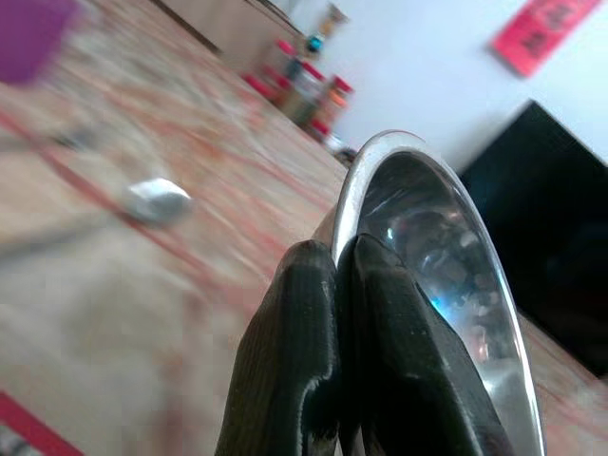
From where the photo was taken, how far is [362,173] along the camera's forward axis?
0.111 m

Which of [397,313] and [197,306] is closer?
[397,313]

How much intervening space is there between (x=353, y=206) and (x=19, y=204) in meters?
0.216

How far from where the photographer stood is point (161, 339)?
216mm

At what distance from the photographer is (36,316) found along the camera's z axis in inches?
7.01

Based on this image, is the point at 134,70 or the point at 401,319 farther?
the point at 134,70

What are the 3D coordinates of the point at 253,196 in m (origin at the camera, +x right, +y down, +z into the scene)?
(-0.063, -0.038, 0.454)

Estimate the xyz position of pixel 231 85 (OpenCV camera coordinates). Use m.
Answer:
(-0.158, -0.298, 0.802)

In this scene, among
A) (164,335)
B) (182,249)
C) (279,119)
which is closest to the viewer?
(164,335)

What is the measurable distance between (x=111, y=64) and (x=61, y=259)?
0.358 meters

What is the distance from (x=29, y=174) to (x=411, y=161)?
0.779ft

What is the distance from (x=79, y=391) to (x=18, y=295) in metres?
0.055

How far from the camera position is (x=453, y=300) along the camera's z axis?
0.198 m

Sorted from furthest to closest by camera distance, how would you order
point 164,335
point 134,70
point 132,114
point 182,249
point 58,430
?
point 134,70 > point 132,114 > point 182,249 > point 164,335 > point 58,430

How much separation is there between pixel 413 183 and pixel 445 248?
0.045 m

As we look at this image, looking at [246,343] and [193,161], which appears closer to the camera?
[246,343]

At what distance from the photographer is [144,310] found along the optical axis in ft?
0.734

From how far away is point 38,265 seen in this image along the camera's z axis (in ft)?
0.652

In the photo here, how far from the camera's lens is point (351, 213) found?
0.099 metres

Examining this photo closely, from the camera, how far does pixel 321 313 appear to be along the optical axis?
0.063 meters

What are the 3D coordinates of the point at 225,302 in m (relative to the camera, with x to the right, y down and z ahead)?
(-0.058, 0.053, 0.276)

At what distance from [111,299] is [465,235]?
0.193 metres

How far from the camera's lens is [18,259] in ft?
0.635
